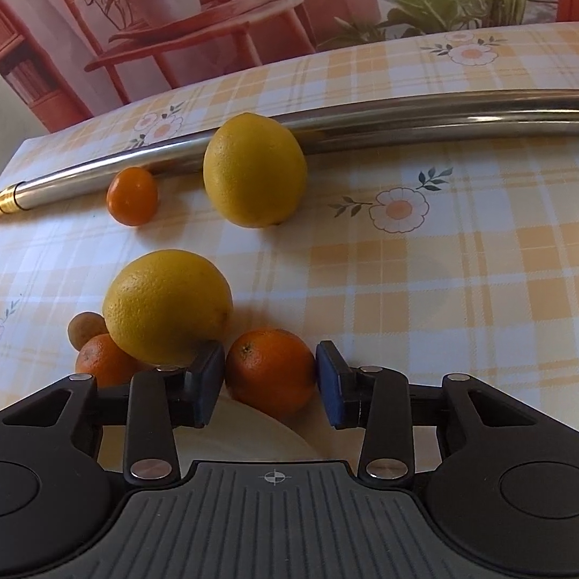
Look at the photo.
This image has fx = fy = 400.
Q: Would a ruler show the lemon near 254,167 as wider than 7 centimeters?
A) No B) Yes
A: A
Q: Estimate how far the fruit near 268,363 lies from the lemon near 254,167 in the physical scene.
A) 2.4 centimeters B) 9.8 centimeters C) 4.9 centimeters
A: B
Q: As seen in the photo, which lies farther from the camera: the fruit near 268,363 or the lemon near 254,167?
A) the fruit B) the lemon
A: B
